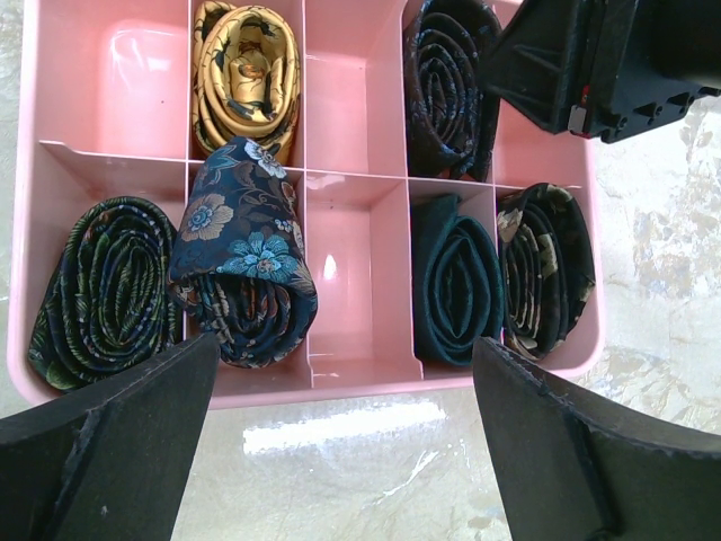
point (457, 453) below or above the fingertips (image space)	below
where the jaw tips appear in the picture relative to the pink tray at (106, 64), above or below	below
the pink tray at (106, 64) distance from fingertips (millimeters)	246
